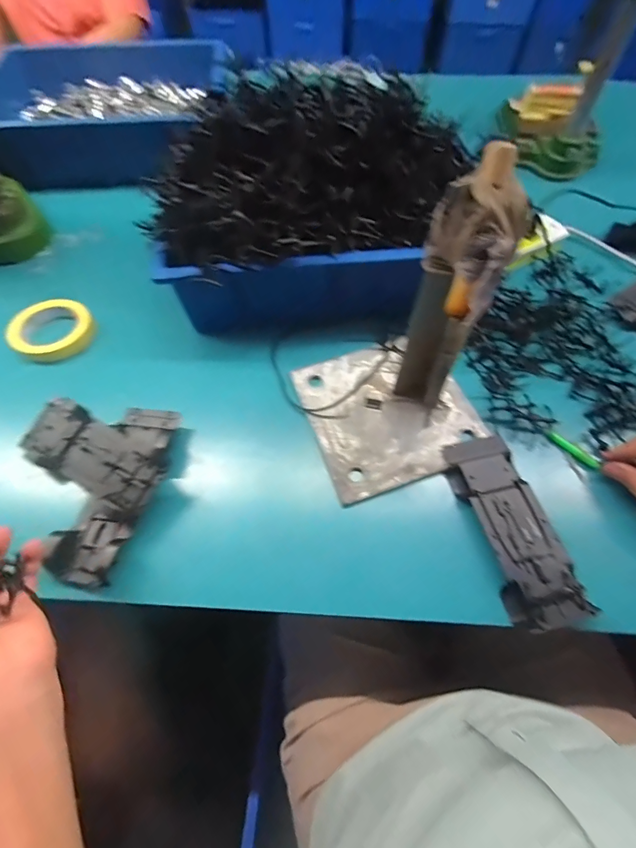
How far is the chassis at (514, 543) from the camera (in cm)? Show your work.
Endpoints: (461, 441), (562, 627)
Real span ≈ 21.8 cm
Span in the image = √((562 - 461)² + (627 - 441)²) = 212 px
Focal length ≈ 380 px
Distance = focal length × real span / span in the image = 380 × 21.8 / 212 = 39.1 cm
